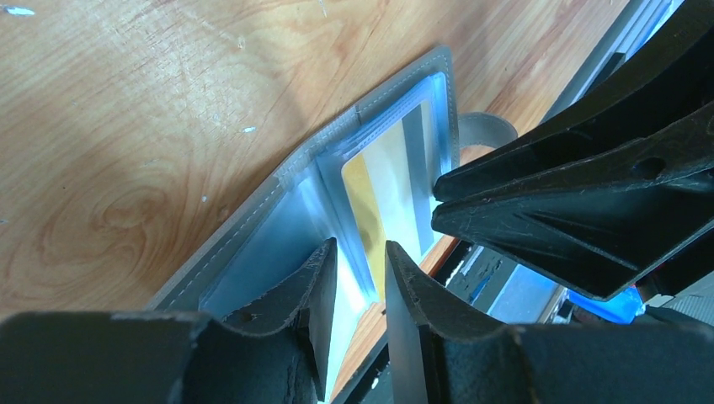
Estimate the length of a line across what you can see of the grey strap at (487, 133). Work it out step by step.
Real span ≈ 1.9 cm
Edges: (487, 113), (487, 146)
Span in pixels = 146 - 113 = 33 px
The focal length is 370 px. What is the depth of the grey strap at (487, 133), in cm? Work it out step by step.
Depth = focal length * real span / span in pixels = 370 * 1.9 / 33 = 21.3 cm
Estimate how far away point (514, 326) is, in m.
0.035
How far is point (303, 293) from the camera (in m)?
0.091
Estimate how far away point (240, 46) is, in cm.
10.1
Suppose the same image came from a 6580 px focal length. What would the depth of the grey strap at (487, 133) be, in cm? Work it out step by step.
Depth = focal length * real span / span in pixels = 6580 * 1.9 / 33 = 378.8 cm
